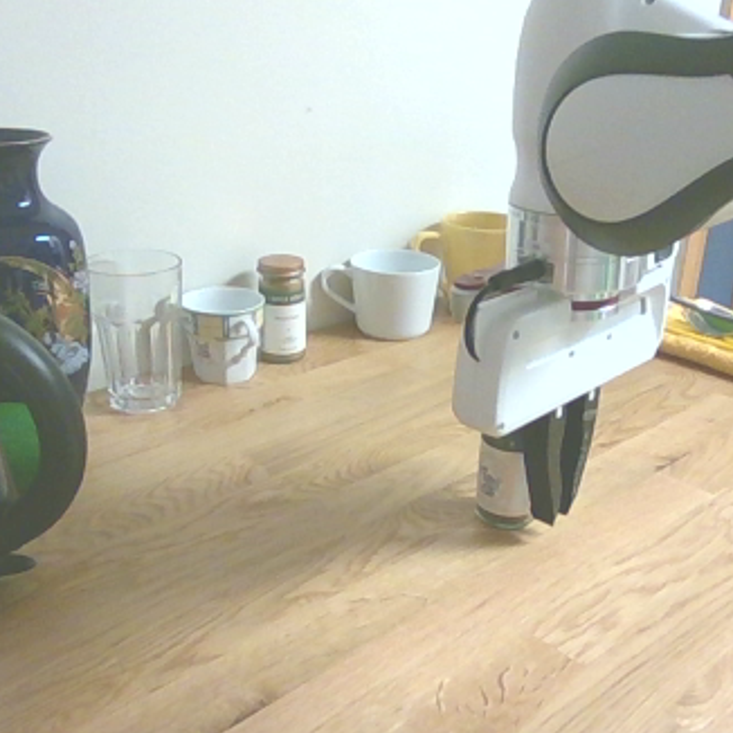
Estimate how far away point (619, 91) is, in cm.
37.5
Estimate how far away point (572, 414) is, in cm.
61.3
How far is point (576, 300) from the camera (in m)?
0.542
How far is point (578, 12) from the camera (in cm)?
46.9
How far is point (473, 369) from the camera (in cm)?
51.6
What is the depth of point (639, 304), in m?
0.612
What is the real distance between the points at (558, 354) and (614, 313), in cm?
6.9
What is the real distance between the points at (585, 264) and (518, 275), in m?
0.041
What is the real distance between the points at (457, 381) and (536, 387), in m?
0.051
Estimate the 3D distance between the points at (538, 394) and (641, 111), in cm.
21.1
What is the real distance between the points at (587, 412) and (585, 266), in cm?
12.8
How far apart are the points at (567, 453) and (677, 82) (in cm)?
31.3
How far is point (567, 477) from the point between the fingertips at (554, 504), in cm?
2.2
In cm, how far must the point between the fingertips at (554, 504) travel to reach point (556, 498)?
2.5
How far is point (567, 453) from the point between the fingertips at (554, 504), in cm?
4.1
